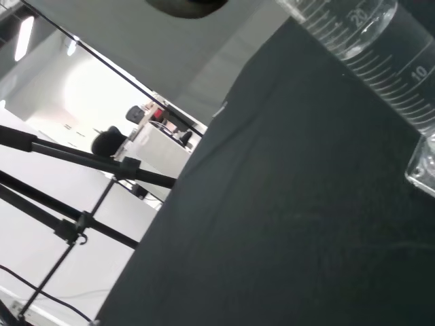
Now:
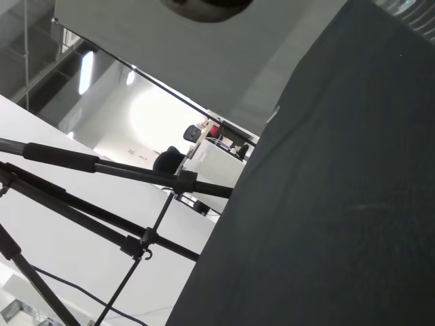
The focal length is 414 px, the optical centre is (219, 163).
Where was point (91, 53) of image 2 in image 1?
[31, 18]
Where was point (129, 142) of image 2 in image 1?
[66, 117]
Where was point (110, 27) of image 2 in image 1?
out of view
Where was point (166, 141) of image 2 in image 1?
[106, 119]
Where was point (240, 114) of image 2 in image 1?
[186, 100]
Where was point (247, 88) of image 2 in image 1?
[195, 75]
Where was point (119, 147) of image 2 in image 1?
[55, 121]
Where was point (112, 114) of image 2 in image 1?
[50, 85]
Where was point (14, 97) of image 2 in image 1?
out of view
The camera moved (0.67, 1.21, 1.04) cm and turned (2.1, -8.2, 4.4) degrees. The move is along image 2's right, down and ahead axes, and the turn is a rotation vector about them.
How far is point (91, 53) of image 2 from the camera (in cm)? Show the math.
In image 1: (31, 18)
Lens distortion: small
Corrected for the turn = (31, 18) rotated by (-2.1, 8.2, -4.4) degrees = (91, 54)
Shift in y = 54 - 53 = 1 px, too small to triangulate
Depth by eye ≈ 725.5 cm
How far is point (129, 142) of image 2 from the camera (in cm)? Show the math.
In image 1: (66, 117)
Lens distortion: small
Corrected for the turn = (66, 117) rotated by (-2.1, 8.2, -4.4) degrees = (128, 143)
Shift in x = 128 - 129 = -1 px, too small to triangulate
Depth by eye ≈ 732.9 cm
